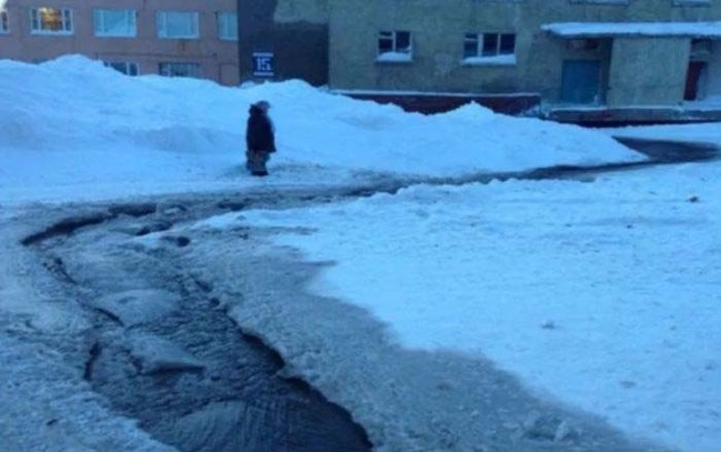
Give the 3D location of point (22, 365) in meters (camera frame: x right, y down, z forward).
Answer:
(-2.26, 0.94, 5.34)

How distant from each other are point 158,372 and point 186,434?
1.00m

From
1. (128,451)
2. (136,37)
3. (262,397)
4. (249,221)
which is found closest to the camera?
(128,451)

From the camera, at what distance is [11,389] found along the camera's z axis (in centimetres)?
497

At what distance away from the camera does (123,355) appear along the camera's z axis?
570 centimetres

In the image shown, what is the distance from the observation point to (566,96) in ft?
104

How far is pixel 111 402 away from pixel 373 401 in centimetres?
161

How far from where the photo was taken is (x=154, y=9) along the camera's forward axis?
145 feet

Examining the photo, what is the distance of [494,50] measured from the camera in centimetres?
3109

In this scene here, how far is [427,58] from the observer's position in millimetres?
30453

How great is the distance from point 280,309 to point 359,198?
5622mm

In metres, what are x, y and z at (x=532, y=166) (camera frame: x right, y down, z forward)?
(3.79, -1.32, 17.55)

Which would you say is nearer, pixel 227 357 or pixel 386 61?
pixel 227 357

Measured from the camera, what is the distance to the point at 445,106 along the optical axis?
2977cm

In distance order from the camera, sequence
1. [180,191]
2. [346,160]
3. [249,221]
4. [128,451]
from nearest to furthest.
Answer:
1. [128,451]
2. [249,221]
3. [180,191]
4. [346,160]

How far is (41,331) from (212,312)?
1347 millimetres

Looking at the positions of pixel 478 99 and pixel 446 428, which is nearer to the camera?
pixel 446 428

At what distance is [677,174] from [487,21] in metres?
17.9

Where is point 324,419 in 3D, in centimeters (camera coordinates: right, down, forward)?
(-22, 116, 480)

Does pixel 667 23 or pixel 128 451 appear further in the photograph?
pixel 667 23

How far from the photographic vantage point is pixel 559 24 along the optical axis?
100 ft

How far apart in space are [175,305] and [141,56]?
3977 cm

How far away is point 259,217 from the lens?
1010 centimetres
